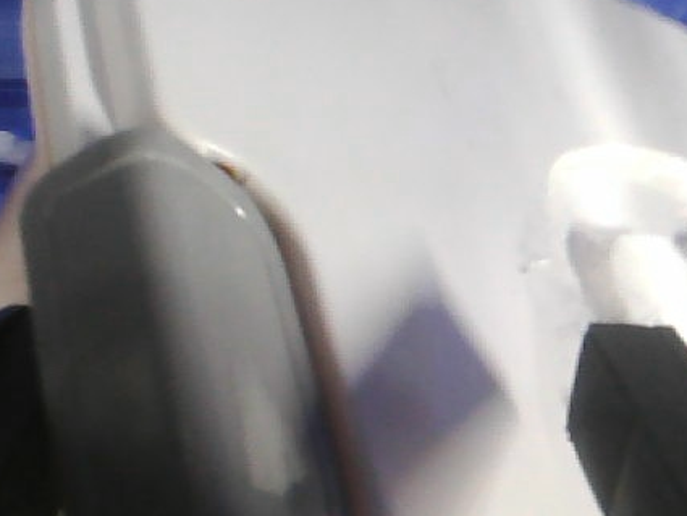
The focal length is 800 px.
**Is the surface at (522, 173) at a shallower depth than the grey handle at (188, 382)? Write 1 for yes and 0 for no.**
0

**How far off is the surface at (647, 377) from whoever took this picture (mm)?**
approx. 99 mm

**Which one is closer to the lens, the surface at (191, 96) or the surface at (92, 366), in this image?**
the surface at (92, 366)

**Are the camera and the surface at (678, 364) separated by more than 70 mm? Write 1 for yes and 0 for no.**
1

**Say which is more distant from the camera: the surface at (299, 16) or the surface at (380, 437).**
the surface at (299, 16)

**Measure the surface at (380, 437) to the grey handle at (188, 382), straight line. (Unit: mm)**
approx. 36 mm

